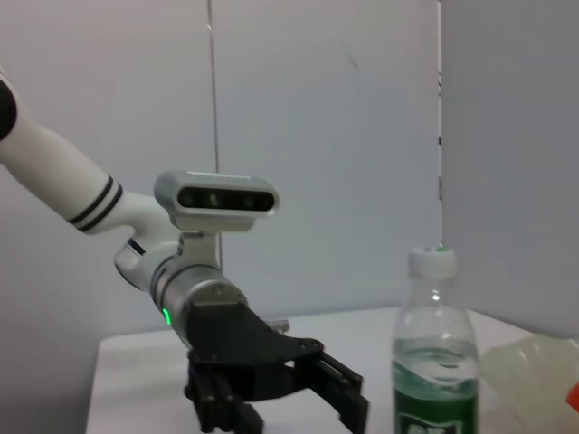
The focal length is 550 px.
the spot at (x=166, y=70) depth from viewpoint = 0.822 m.
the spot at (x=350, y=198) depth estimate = 0.942 m.
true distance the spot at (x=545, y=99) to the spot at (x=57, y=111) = 0.686 m.
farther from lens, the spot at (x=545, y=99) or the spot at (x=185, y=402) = The spot at (x=545, y=99).
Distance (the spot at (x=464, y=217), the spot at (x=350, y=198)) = 0.199 m.
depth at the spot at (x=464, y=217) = 0.948 m.
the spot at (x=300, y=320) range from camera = 0.894 m.
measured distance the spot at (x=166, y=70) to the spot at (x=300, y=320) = 0.443 m.
